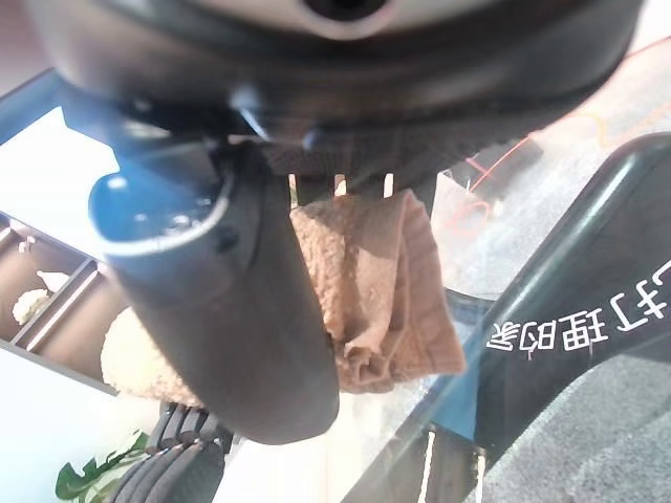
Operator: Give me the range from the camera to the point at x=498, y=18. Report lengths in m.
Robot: approx. 0.04 m
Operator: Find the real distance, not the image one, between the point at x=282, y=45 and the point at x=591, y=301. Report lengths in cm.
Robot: approx. 27 cm
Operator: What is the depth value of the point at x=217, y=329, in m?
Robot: approx. 0.06 m
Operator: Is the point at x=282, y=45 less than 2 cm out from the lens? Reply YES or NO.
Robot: NO
